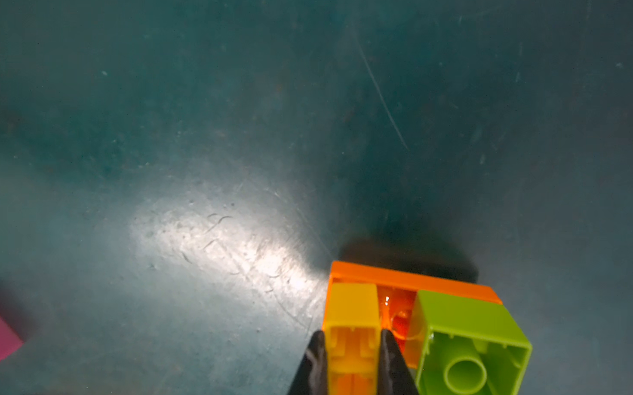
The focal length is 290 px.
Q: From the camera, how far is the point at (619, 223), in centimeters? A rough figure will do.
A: About 10 cm from the camera.
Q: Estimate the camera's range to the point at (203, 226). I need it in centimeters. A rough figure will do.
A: It's about 13 cm away.
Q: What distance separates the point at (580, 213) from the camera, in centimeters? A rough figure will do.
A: Roughly 11 cm from the viewpoint.
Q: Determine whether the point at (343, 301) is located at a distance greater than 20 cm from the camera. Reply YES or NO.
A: NO
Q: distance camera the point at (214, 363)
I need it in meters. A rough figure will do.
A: Its depth is about 0.14 m.
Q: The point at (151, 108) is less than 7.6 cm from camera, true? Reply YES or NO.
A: NO
